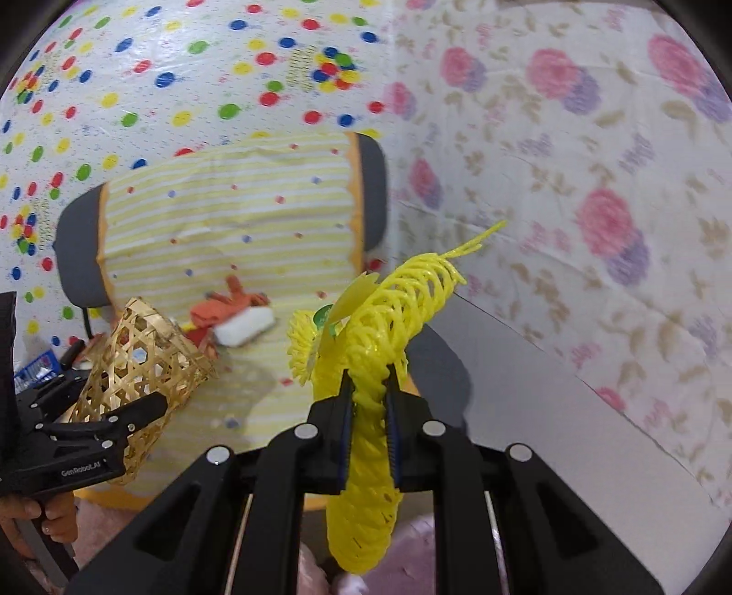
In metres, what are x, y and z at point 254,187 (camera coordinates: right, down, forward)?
(-0.211, -0.232, 0.473)

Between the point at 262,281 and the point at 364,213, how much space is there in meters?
0.24

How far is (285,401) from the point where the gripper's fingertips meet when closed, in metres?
0.23

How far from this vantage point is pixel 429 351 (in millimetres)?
398

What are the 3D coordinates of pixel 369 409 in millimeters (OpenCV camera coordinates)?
(2, 38, 101)

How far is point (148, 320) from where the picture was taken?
0.496 feet

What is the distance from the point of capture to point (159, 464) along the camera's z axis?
21.8 centimetres

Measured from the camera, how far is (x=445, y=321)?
2.487 feet

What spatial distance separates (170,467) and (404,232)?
2.663 feet

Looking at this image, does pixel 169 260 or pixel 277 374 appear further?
pixel 169 260

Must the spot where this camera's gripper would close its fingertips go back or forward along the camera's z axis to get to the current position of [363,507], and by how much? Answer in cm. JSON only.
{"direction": "back", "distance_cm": 3.3}

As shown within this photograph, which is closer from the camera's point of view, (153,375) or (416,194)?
(153,375)

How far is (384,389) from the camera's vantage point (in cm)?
10.3

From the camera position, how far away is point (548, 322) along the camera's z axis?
17.77 inches

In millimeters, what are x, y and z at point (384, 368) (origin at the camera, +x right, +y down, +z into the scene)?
(8, 23, 107)

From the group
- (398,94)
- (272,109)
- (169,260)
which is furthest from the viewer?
(398,94)

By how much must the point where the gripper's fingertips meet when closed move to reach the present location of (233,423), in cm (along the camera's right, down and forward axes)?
(-15.6, 9.7, 15.6)

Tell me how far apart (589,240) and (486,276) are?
0.868 ft

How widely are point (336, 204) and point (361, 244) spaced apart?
0.09m

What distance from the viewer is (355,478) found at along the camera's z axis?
9.8 cm

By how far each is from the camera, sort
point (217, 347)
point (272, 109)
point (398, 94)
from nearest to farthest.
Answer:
point (217, 347) → point (272, 109) → point (398, 94)

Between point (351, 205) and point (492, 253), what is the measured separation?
1.015 feet

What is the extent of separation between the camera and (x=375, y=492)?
97mm

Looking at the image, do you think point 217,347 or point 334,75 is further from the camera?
point 334,75

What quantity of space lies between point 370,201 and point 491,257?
279 millimetres

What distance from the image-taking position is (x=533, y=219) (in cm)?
43.1

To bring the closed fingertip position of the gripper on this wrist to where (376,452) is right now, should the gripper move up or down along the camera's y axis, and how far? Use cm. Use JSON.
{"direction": "down", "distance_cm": 1.9}
